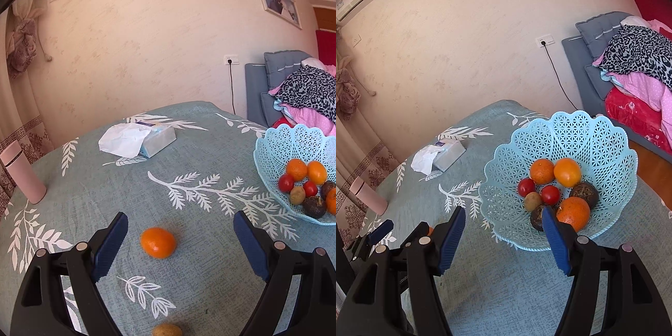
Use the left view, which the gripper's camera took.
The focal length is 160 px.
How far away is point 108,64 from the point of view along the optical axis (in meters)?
0.81

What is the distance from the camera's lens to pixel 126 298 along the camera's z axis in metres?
0.13

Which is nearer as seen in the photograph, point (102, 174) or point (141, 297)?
point (141, 297)

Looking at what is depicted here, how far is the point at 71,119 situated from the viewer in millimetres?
894

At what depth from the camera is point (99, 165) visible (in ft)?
1.19

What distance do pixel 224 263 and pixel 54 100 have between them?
1.17 m

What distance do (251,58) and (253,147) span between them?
4.770 feet

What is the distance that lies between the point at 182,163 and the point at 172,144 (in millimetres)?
78

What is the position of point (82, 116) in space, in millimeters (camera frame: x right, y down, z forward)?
(-576, -345, 917)

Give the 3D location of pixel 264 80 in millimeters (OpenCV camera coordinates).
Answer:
(898, -843, 1143)

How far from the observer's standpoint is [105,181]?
305 mm

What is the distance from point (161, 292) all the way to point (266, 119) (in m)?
1.55

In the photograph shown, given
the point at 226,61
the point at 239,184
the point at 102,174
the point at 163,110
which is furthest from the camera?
the point at 226,61

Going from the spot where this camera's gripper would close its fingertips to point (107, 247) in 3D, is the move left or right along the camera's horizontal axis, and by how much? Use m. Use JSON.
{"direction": "left", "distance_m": 0.045}

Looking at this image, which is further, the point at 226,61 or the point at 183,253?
the point at 226,61

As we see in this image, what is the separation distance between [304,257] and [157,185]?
0.792ft

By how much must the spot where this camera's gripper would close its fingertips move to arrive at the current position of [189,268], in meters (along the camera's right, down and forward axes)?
(0.013, 0.078, 0.026)

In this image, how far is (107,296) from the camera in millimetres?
137

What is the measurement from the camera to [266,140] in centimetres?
23.7

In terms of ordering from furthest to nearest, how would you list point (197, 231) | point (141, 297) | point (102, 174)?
point (102, 174) → point (197, 231) → point (141, 297)

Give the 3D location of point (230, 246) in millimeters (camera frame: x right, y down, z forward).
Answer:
(73, 95, 166)

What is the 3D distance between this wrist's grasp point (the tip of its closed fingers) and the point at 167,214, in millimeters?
99

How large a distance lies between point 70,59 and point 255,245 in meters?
1.17

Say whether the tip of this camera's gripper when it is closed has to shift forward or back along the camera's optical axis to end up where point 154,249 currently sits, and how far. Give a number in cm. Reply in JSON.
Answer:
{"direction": "forward", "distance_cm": 3.1}

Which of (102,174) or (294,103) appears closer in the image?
(102,174)

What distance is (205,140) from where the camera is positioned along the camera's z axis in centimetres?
35.3

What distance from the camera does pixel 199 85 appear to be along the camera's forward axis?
1120mm
